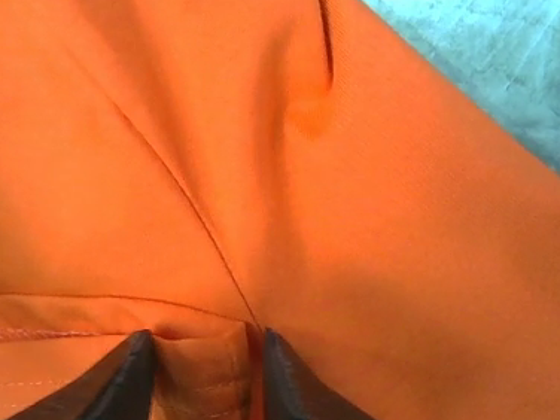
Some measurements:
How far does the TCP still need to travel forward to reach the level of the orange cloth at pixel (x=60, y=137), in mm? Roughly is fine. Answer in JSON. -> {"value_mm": 37}
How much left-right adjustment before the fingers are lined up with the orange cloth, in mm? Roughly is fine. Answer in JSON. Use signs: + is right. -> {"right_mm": -36}
